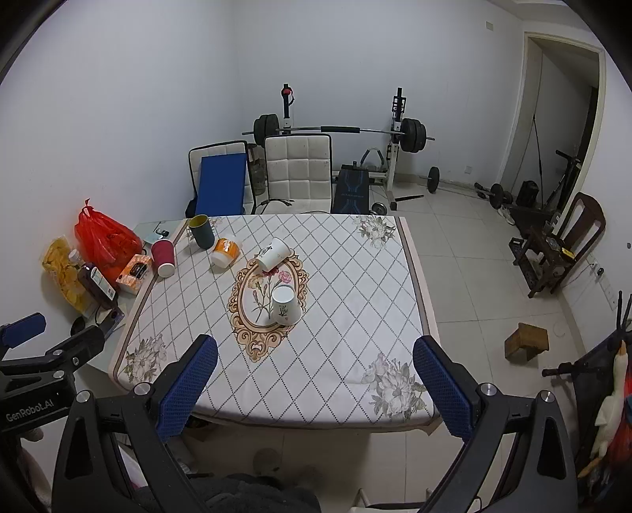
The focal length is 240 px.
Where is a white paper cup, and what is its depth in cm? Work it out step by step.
Position in the image: (277, 250)
Opposite edges: (260, 268), (285, 243)
Size in the image = √((285 - 260)² + (268 - 243)²) = 35 px
True size ≈ 11.1 cm
Distance from the camera = focal length × true size / size in the image = 240 × 11.1 / 35 = 76.1 cm
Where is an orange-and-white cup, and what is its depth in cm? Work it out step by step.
Position in the image: (227, 250)
Opposite edges: (218, 266), (231, 240)
Size in the image = √((231 - 218)² + (266 - 240)²) = 29 px
True size ≈ 9.2 cm
Distance from the camera = focal length × true size / size in the image = 240 × 9.2 / 29 = 76.1 cm
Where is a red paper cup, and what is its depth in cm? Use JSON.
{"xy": [163, 253], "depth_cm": 71.8}
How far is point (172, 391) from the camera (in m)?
0.071
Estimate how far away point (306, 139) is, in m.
1.223
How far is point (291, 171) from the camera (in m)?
1.352
